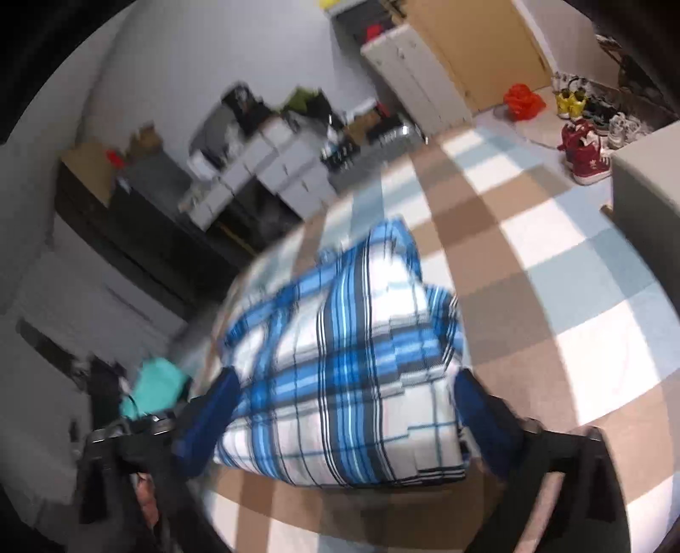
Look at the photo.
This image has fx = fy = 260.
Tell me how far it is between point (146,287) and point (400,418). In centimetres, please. 288
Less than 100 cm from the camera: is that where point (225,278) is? Nope
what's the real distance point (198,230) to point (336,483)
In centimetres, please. 184
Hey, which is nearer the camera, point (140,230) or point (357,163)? point (357,163)
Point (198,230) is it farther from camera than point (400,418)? Yep
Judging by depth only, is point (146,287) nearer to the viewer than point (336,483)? Nope
